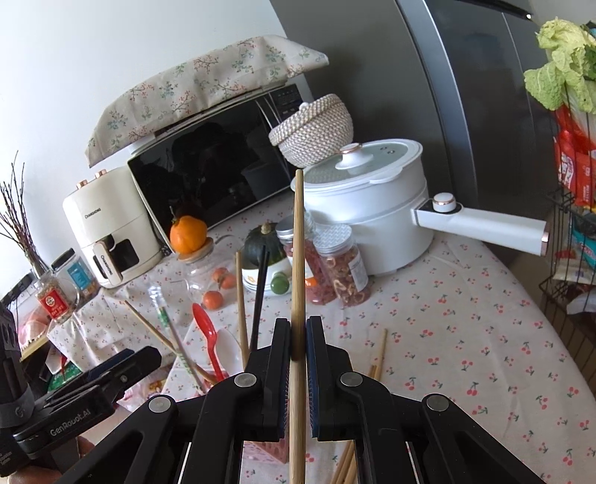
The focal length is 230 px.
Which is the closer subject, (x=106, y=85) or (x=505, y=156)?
(x=505, y=156)

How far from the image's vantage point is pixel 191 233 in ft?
1.67

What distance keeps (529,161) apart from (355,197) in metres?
0.70

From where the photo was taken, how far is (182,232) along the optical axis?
50.5 cm

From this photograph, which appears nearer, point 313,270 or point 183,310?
point 313,270

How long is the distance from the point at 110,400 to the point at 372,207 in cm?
37.7

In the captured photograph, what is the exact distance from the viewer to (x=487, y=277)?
35.3 cm

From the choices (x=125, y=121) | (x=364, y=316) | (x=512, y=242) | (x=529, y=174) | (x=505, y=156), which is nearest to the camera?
(x=512, y=242)

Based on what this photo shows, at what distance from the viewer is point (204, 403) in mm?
69

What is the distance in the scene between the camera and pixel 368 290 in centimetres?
43.4

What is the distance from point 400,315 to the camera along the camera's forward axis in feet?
1.23

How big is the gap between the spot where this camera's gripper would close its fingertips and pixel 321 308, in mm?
333

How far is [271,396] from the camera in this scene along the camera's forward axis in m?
0.08

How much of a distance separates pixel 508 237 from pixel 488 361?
6.04 inches

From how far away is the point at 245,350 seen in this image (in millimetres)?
243

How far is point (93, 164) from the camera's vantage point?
17.24 inches

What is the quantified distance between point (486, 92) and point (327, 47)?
0.47m

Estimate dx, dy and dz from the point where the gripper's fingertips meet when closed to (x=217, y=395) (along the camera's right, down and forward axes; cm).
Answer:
(-2.6, 0.7, -5.7)

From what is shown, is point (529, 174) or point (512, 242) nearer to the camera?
point (512, 242)

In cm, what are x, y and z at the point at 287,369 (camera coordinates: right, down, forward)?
(-0.4, 4.2, 9.1)

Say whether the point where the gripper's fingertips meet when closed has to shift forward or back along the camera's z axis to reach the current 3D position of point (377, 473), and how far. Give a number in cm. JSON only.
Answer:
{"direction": "back", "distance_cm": 8.3}

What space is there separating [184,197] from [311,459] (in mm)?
580

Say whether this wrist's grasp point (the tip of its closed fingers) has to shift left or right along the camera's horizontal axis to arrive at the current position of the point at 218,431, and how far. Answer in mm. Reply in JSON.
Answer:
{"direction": "left", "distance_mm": 22}

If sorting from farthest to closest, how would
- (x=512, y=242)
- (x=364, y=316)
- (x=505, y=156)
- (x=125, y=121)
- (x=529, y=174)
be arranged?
(x=529, y=174) → (x=505, y=156) → (x=125, y=121) → (x=364, y=316) → (x=512, y=242)

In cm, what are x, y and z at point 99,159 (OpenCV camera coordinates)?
(-41.7, -18.9, 44.2)

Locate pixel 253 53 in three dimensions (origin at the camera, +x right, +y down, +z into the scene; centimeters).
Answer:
(-10.8, -46.2, 52.2)

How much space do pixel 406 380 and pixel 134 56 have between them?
115.5 cm
